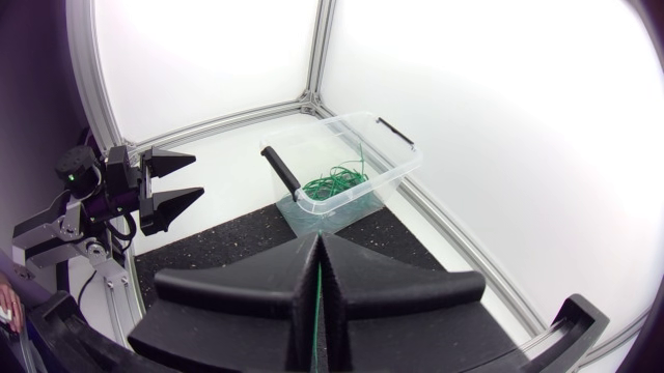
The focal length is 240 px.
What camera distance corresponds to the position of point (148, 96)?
1.706ft

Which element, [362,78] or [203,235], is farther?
[362,78]

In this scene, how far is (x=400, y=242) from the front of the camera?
50.1 centimetres

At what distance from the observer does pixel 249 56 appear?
2.103 ft

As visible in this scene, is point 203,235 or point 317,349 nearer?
point 317,349

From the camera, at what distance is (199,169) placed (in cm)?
58.1

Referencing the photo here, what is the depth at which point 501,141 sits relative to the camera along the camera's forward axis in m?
0.39

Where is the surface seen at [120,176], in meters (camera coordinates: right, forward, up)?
(-0.259, 0.222, -0.002)

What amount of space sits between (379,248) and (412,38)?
0.50m

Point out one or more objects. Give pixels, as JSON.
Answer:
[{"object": "tie", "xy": [315, 300]}]

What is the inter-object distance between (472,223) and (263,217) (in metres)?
0.51

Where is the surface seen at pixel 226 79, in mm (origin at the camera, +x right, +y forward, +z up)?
(-297, 649, 298)

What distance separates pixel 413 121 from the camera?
1.886 feet

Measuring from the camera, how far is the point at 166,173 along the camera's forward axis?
0.33m

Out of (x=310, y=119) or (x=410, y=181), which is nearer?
(x=410, y=181)

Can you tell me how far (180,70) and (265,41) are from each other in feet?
0.90

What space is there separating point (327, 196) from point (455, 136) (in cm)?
33.6

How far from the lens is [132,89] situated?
0.47m
